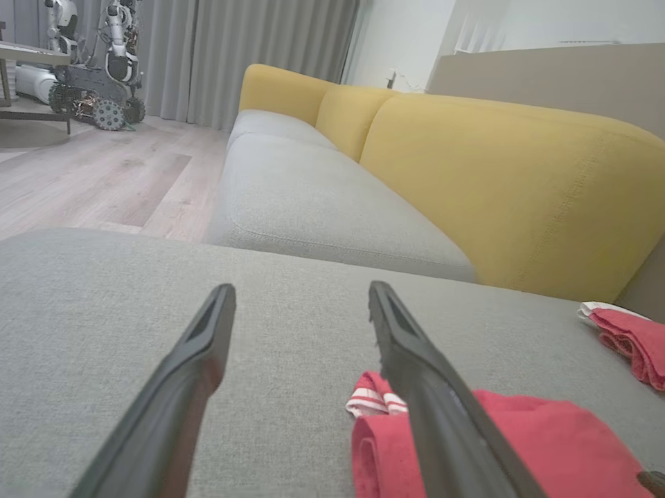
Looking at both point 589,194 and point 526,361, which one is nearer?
point 526,361

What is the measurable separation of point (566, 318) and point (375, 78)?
2429mm

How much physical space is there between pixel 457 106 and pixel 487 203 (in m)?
0.408

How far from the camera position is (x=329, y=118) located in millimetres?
2308

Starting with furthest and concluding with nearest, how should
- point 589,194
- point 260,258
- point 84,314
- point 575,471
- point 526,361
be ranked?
point 589,194
point 260,258
point 526,361
point 84,314
point 575,471

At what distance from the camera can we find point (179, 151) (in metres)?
2.232

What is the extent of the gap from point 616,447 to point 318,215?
55.5 centimetres

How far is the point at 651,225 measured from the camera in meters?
0.720

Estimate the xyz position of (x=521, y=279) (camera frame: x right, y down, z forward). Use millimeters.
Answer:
(393, 65, 742)

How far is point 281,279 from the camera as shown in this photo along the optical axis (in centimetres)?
39.0

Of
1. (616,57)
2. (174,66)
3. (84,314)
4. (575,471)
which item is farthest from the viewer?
(174,66)

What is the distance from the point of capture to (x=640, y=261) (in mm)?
766

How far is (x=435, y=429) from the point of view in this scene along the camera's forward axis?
63mm

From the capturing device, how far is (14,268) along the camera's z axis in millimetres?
292

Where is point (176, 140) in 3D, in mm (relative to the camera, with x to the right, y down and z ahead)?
(-1208, -848, 2550)

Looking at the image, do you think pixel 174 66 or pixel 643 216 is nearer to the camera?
pixel 643 216

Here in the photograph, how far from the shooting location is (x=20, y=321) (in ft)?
0.766

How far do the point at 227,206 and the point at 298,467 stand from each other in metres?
0.577

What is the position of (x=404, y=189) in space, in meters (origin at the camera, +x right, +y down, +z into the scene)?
(0.246, -0.205, 1.219)

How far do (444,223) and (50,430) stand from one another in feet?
3.079

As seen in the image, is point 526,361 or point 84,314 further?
point 526,361

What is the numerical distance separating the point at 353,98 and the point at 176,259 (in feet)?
5.907

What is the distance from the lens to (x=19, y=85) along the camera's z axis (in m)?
2.442
